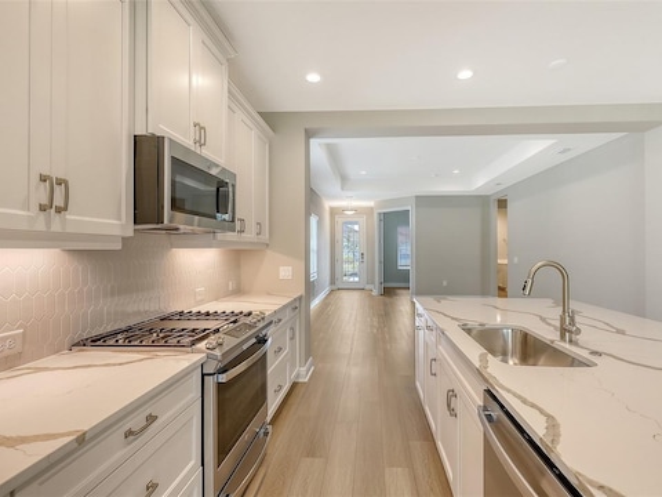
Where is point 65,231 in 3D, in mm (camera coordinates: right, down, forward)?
(-834, -55, 1067)

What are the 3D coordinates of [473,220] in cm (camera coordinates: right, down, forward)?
(338, -66, 712)

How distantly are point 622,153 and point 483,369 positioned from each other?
155 inches

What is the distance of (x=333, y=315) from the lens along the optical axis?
5996 millimetres

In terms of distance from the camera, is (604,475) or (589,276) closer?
(604,475)

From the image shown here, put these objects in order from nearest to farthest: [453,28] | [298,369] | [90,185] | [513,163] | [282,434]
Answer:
[90,185]
[453,28]
[282,434]
[298,369]
[513,163]

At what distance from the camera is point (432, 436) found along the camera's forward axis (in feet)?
6.95

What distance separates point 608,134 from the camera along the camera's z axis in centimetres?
326

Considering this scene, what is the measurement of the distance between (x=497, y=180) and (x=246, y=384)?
18.0ft

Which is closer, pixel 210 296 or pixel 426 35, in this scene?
pixel 426 35

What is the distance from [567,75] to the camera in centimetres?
233

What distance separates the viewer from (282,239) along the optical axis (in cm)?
313

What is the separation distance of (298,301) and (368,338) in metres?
1.83

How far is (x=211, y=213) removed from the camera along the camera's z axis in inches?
69.8

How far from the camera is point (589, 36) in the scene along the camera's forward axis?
1903mm

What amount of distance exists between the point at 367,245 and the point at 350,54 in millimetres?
7271

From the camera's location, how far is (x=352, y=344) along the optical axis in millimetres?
4215

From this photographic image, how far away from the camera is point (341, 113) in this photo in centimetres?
307

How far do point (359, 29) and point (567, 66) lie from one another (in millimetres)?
1614

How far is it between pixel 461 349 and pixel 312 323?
424 centimetres

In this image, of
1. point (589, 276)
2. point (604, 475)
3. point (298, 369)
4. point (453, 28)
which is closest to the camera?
point (604, 475)

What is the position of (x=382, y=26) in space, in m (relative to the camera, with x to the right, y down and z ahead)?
(0.33, -1.36, 1.91)

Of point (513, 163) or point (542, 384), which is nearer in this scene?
point (542, 384)
